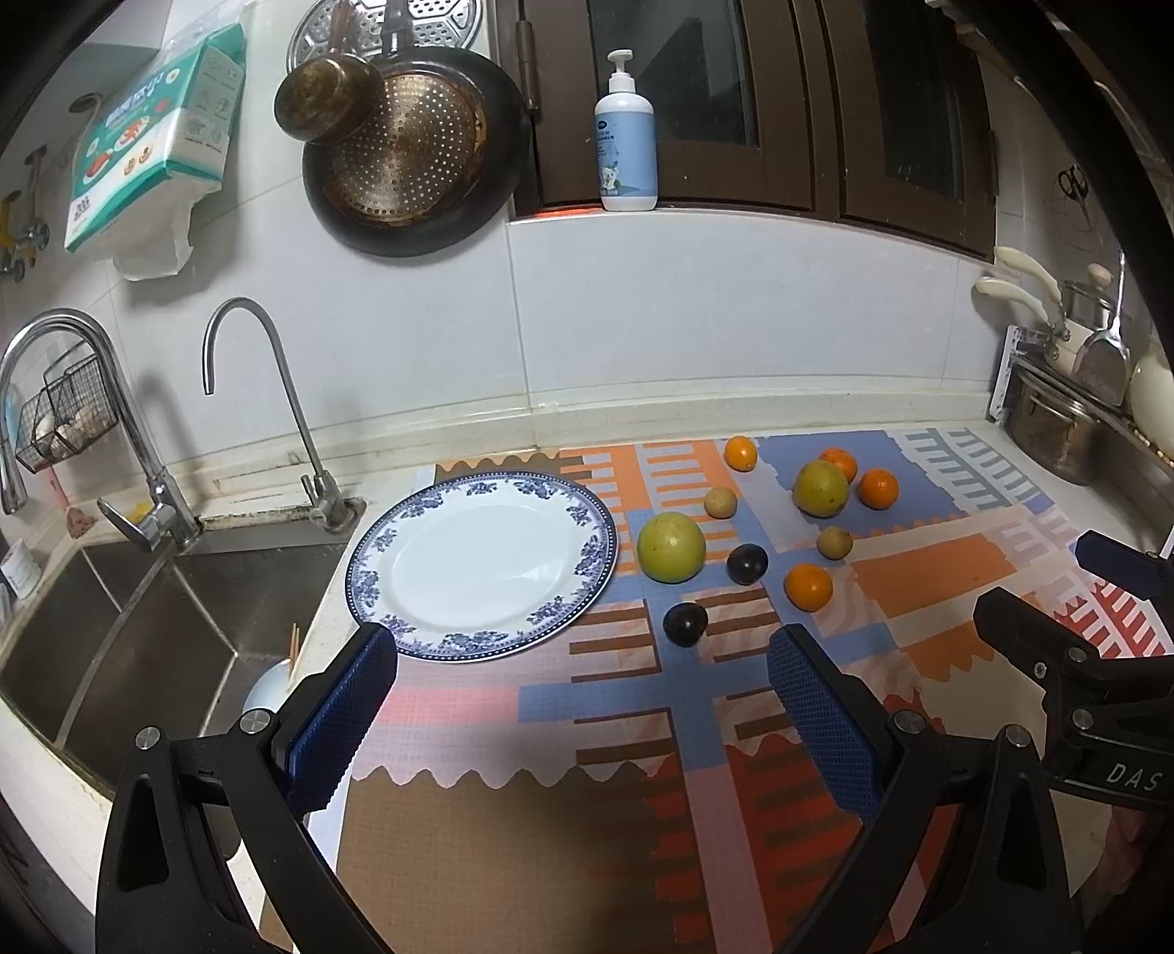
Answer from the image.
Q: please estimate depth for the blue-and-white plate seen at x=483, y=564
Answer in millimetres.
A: 345 millimetres
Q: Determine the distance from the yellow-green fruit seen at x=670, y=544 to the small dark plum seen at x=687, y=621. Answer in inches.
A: 2.2 inches
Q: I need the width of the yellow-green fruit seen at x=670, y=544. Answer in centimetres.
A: 4.8 centimetres
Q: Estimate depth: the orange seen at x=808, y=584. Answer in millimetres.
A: 270 millimetres
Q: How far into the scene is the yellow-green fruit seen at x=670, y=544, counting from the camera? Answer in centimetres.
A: 30.0 centimetres
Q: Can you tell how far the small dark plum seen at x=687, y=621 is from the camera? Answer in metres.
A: 0.264 metres
